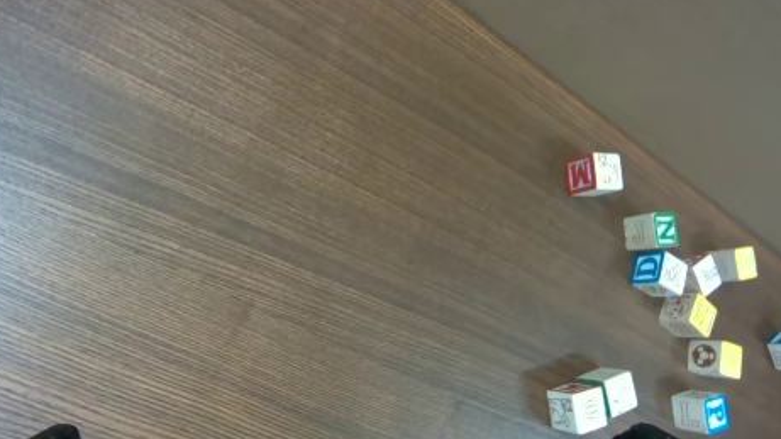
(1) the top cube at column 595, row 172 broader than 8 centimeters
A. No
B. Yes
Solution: A
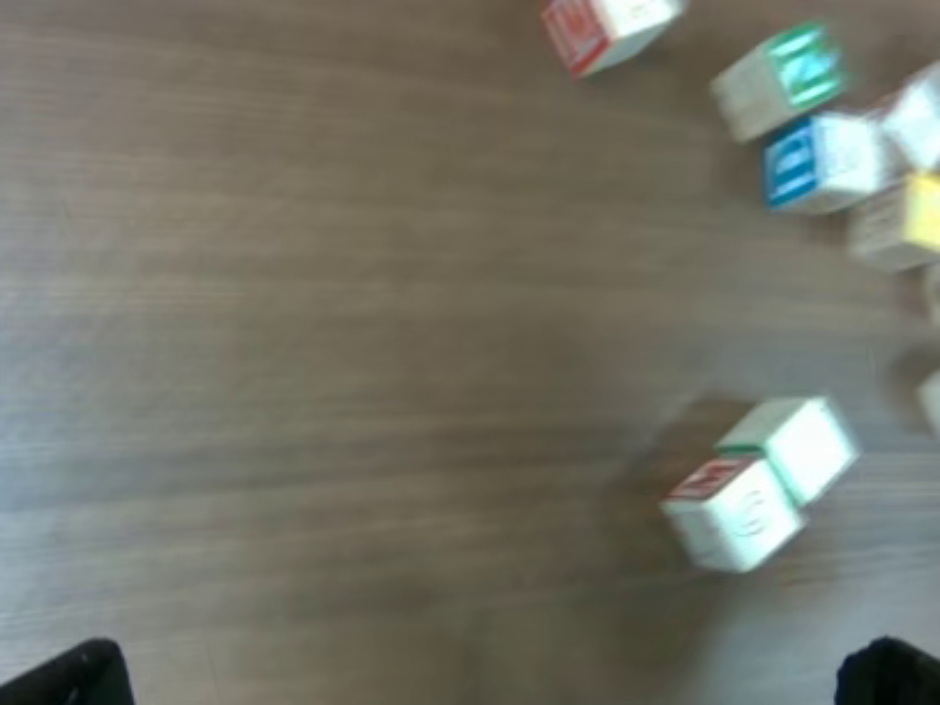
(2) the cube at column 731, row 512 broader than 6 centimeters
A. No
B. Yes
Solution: A
